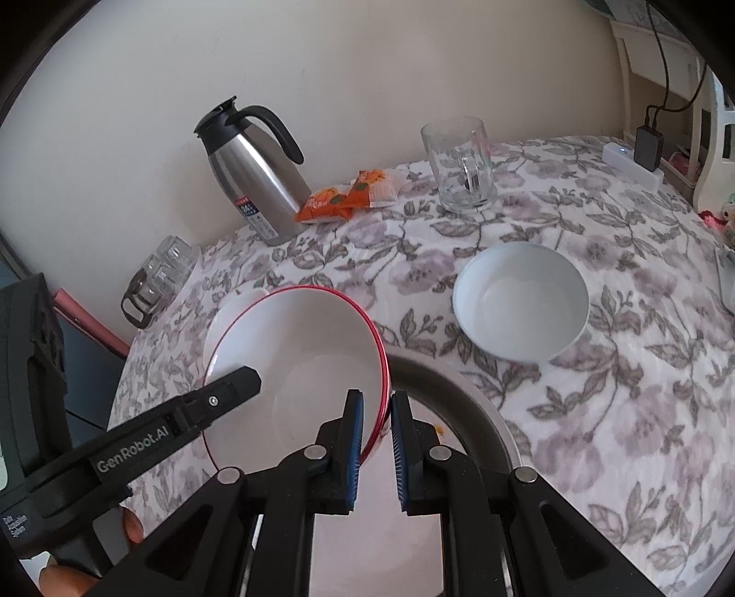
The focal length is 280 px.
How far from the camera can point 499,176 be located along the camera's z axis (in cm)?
35.5

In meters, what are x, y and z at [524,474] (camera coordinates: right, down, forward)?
(0.044, 0.043, 0.064)

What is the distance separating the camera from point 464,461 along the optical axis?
2.88 inches

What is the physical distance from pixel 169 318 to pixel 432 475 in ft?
2.232

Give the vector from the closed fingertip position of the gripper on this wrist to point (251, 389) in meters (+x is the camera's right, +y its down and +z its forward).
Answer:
(-0.071, 0.002, 0.021)

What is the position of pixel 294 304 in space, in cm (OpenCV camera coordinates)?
(-4.6, -1.1, 16.2)

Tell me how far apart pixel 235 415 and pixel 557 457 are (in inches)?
9.16

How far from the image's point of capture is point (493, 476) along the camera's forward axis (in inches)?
2.75

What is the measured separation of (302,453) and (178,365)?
1.543 feet

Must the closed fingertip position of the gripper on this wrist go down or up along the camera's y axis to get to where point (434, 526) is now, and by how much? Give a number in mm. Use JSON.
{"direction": "down", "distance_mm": 100}

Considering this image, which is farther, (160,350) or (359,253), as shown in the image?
(160,350)

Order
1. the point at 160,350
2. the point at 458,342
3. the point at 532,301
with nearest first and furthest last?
the point at 532,301, the point at 458,342, the point at 160,350

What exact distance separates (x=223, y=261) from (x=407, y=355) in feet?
1.704

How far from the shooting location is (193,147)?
43.1 centimetres

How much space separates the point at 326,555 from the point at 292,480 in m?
0.169

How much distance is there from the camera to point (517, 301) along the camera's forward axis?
0.733ft

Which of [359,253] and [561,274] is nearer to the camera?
[561,274]

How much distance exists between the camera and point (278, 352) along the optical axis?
0.573 feet

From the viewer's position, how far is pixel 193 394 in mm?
109

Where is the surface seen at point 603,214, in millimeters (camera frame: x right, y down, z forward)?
(293, -139, 249)

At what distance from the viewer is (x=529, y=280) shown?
0.222m

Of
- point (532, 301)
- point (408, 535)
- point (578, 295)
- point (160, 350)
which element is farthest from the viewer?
point (160, 350)

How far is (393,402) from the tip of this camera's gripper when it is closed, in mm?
19

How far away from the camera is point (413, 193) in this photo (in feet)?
1.309

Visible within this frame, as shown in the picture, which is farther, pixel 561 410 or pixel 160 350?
pixel 160 350

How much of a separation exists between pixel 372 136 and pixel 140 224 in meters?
0.685

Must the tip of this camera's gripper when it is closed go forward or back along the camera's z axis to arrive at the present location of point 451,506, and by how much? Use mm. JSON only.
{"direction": "back", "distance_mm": 73}
